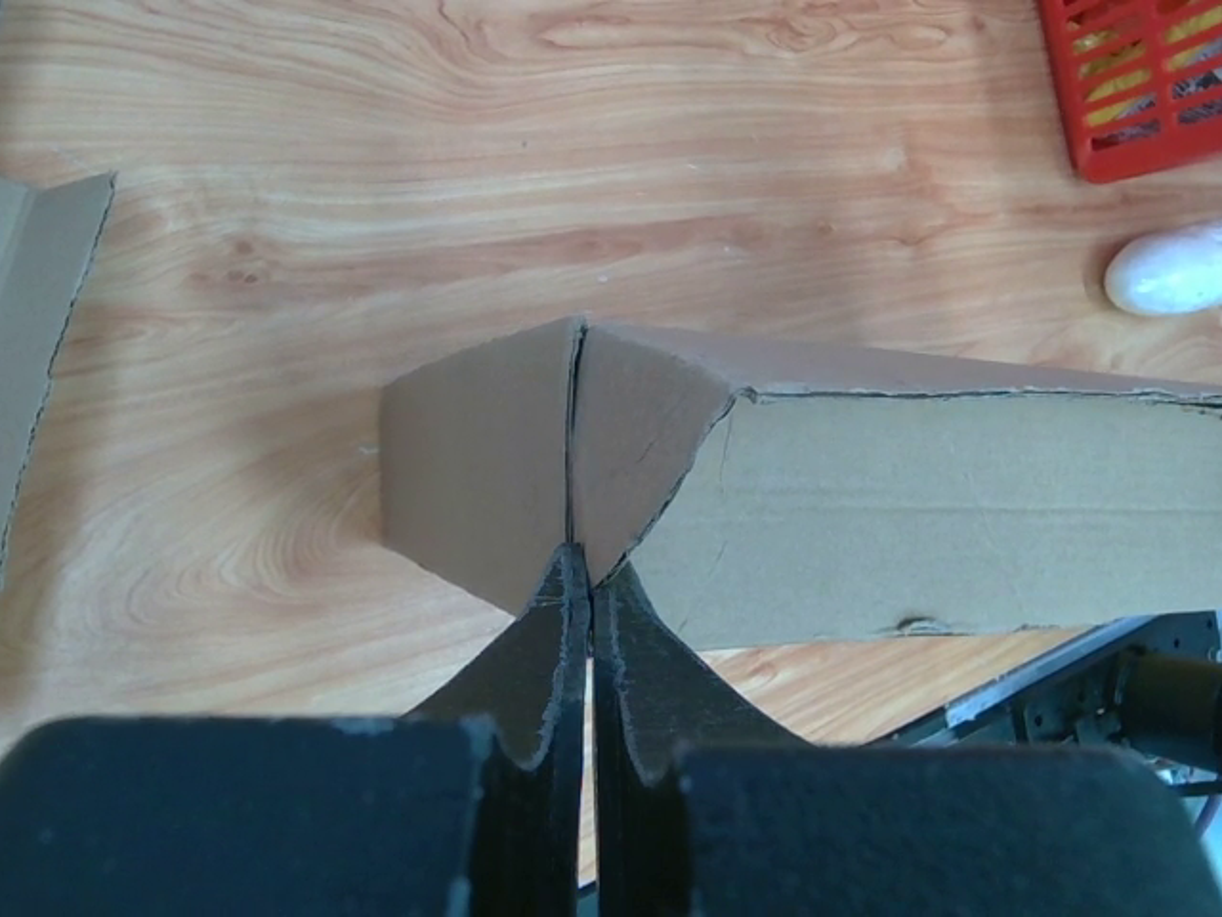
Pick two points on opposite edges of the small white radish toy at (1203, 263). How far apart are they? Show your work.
Physical size ≈ 5.0 cm
Edge pixels: (1192, 226), (1216, 304)
Size in pixels = √((1216 − 1192)² + (304 − 226)²) = 82 px
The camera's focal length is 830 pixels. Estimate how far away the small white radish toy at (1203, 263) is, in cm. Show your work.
Distance = focal length × physical size / size in pixels = 830 × 5.0 / 82 = 50.6 cm
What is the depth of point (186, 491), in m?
0.286
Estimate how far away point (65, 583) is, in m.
0.269
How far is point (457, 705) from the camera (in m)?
0.079
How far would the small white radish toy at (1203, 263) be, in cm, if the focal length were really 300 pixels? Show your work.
Distance = focal length × physical size / size in pixels = 300 × 5.0 / 82 = 18.3 cm
